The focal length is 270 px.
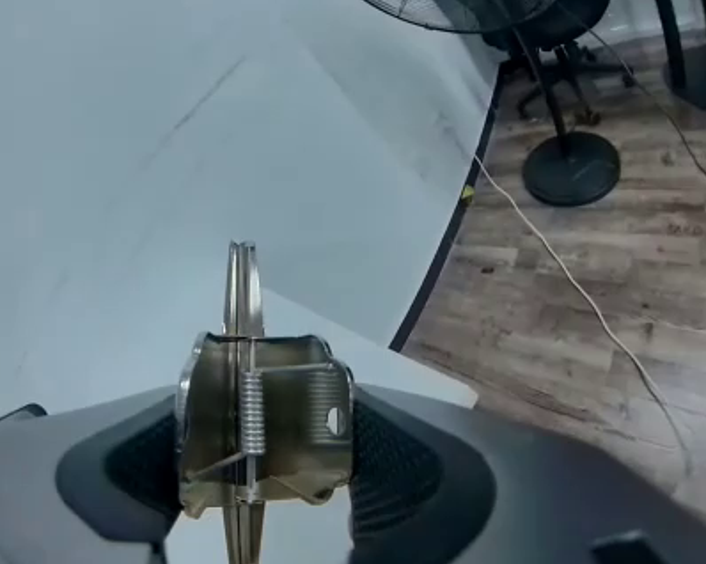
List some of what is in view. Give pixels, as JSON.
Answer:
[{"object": "small metal clip", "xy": [261, 424]}]

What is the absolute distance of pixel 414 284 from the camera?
3.666 feet

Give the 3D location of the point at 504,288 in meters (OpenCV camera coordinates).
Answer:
(0.597, 0.030, 1.053)

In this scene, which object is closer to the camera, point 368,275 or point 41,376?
point 41,376

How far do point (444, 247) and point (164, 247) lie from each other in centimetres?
112.7

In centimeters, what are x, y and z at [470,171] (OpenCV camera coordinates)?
(63.6, -55.6, 135.3)

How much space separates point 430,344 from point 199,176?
102.8 centimetres

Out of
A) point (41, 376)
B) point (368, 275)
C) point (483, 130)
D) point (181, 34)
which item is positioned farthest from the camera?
point (483, 130)

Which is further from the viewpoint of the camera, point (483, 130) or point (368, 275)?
point (483, 130)

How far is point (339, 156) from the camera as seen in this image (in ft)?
2.657

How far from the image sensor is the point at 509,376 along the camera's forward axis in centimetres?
88.1

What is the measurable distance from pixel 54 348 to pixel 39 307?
107 mm

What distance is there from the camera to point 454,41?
1254 millimetres

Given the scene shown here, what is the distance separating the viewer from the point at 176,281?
55.2 cm

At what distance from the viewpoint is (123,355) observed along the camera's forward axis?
19.11 inches

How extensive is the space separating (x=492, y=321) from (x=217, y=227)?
0.999 meters

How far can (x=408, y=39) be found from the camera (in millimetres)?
991

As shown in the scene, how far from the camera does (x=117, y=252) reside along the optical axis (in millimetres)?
454
